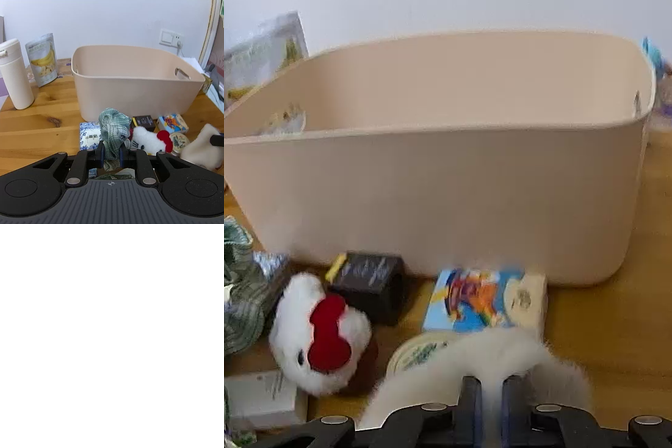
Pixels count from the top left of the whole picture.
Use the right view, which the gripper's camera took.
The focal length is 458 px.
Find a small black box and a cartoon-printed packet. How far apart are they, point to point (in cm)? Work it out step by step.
Small black box: pixel (371, 279), depth ~ 26.5 cm
Cartoon-printed packet: pixel (486, 299), depth ~ 25.7 cm
Offset in the image plane ~ 7.0 cm
Depth offset = 26.5 - 25.7 = 0.8 cm
Straight-line distance = sqrt(offset in the image plane**2 + depth offset**2) = sqrt(7.0**2 + 0.8**2) = 7.0 cm
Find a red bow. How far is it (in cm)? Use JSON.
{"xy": [321, 335], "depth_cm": 21.1}
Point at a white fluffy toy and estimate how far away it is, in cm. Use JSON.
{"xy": [489, 354], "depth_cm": 14.5}
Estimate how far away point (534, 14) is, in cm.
54.9
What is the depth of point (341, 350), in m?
0.211
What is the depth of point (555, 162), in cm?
21.0
